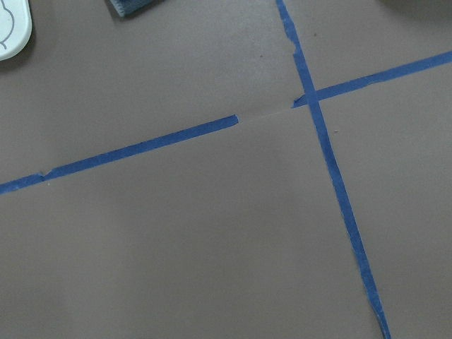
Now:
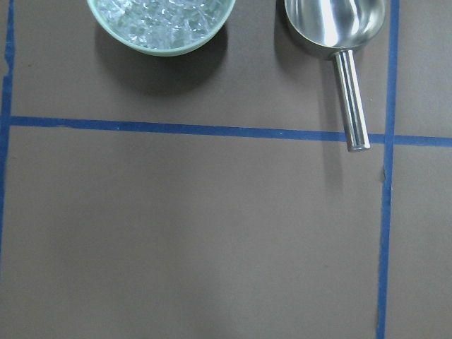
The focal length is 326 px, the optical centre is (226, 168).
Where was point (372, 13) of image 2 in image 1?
out of view
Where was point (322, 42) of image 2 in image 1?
out of view
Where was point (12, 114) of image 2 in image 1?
[316, 88]
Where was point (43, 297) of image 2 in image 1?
[423, 270]
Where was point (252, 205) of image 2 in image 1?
out of view
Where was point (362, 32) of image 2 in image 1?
out of view
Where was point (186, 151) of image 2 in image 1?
out of view
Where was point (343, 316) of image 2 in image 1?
out of view
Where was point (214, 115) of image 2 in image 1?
out of view
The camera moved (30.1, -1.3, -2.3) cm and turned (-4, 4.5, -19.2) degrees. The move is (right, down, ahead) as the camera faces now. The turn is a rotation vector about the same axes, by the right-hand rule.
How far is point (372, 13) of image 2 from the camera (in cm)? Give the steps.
Match in image 1: out of view, so can't triangulate
Estimated depth ≈ 31.9 cm
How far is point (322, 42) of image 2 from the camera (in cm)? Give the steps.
Match in image 1: out of view, so can't triangulate
Estimated depth ≈ 32.6 cm
